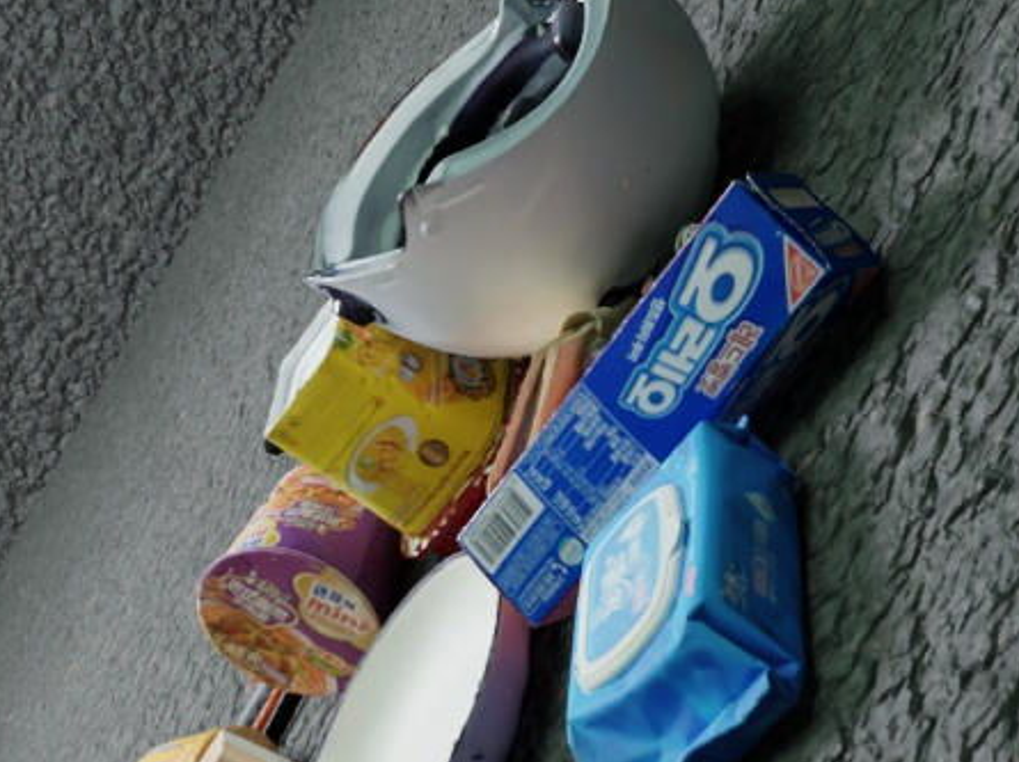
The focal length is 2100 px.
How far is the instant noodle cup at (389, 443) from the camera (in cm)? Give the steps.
Edges: (274, 384), (492, 455)
True size ≈ 12.5 cm
Size in the image = sqrt((492 - 274)^2 + (455 - 384)^2) = 229 px
Depth = focal length * true size / size in the image = 2100 * 12.5 / 229 = 114.6 cm
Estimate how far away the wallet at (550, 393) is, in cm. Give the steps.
Edges: (631, 301), (485, 496)
True size ≈ 11.3 cm
Size in the image = sqrt((631 - 485)^2 + (496 - 301)^2) = 244 px
Depth = focal length * true size / size in the image = 2100 * 11.3 / 244 = 97.3 cm
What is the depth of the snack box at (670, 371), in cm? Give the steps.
Edges: (824, 205), (489, 580)
True size ≈ 20.6 cm
Size in the image = sqrt((824 - 489)^2 + (580 - 205)^2) = 503 px
Depth = focal length * true size / size in the image = 2100 * 20.6 / 503 = 86.0 cm
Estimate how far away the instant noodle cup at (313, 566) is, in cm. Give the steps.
Edges: (364, 507), (240, 672)
True size ≈ 11.8 cm
Size in the image = sqrt((364 - 240)^2 + (672 - 507)^2) = 206 px
Depth = focal length * true size / size in the image = 2100 * 11.8 / 206 = 120.3 cm
